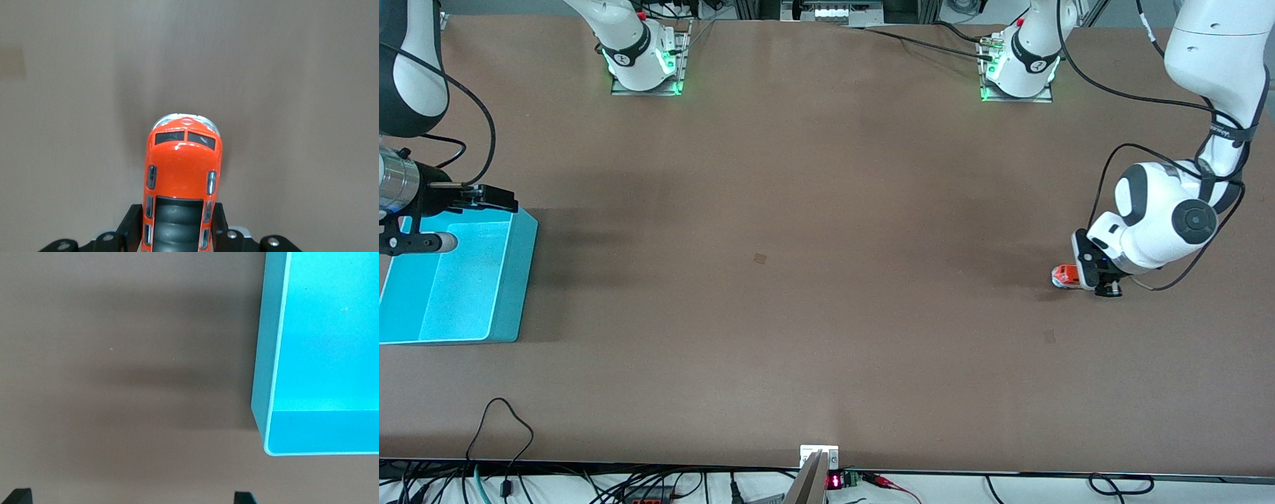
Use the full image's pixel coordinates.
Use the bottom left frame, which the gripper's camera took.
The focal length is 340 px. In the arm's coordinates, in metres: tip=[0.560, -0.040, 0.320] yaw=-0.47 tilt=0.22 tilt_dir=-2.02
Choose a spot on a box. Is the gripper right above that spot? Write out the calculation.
Box: at (267, 339)
Spot straight below the gripper: (147, 342)
Offset right in the picture ≈ 0.144 m
Offset up in the picture ≈ 0.016 m
Picture right, in the arm's axes = (cos(yaw), sin(yaw)) = (cos(-0.47), sin(-0.47)) = (0.892, -0.453)
Picture up, in the arm's axes = (-sin(yaw), cos(yaw)) = (0.453, 0.892)
Move = offset right × picture right + offset up × picture up = 0.144 × (0.892, -0.453) + 0.016 × (0.453, 0.892) = (0.136, -0.051) m
Target = tip + move = (0.560, -0.040) + (0.136, -0.051) = (0.696, -0.091) m
Length of the move = √(0.136² + (-0.051)²) = 0.145 m
Lined up (within 0.02 m)? 0.145 ≥ 0.02, so no
